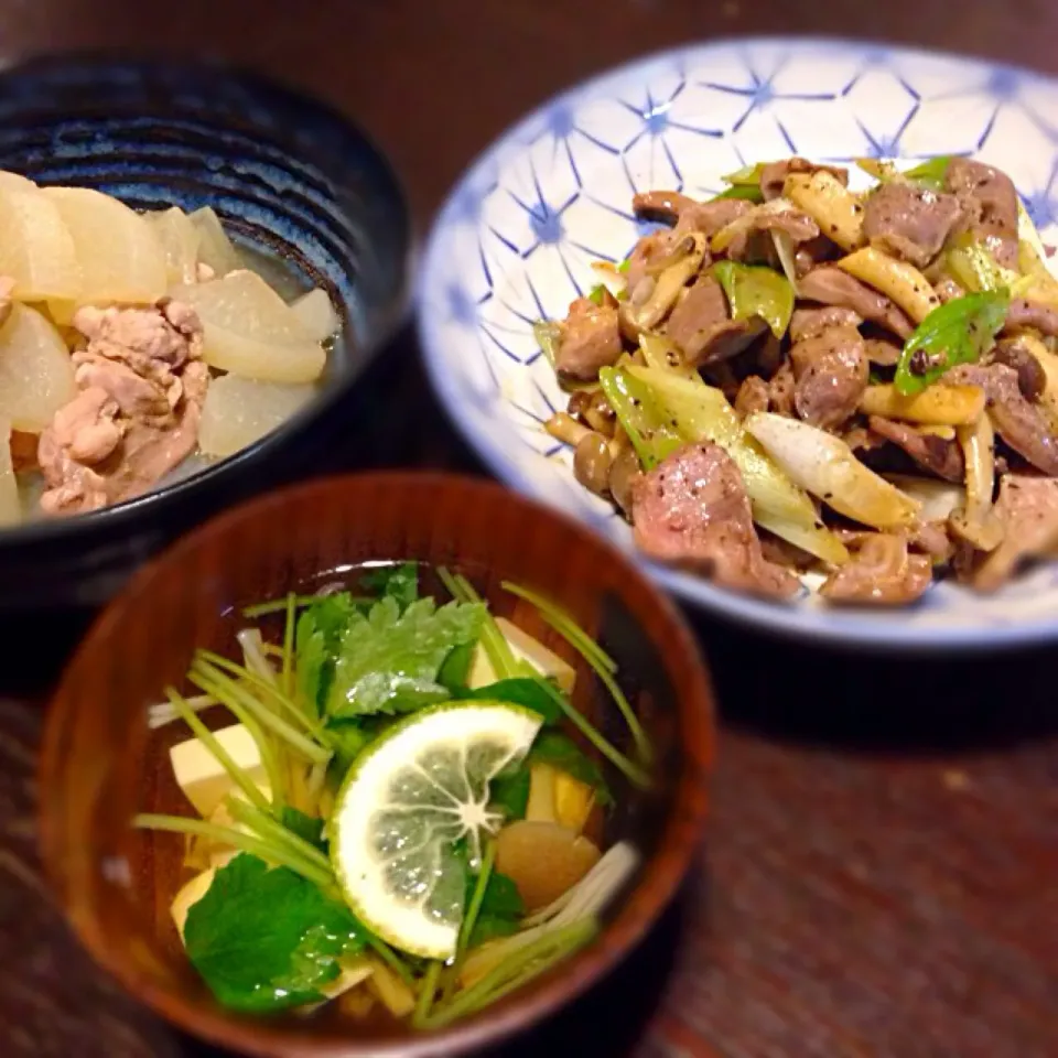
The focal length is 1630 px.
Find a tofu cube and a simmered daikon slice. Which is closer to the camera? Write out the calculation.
Tofu cube: at (521, 654), depth ≈ 28.6 cm
Simmered daikon slice: at (252, 330), depth ≈ 32.8 cm
Depths: 28.6 < 32.8
Closer to the camera: tofu cube
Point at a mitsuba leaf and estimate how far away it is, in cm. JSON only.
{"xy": [268, 937], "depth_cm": 25.3}
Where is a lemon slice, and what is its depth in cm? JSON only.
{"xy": [422, 818], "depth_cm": 26.6}
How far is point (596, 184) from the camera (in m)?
0.39
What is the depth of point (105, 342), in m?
0.32
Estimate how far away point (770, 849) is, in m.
0.27
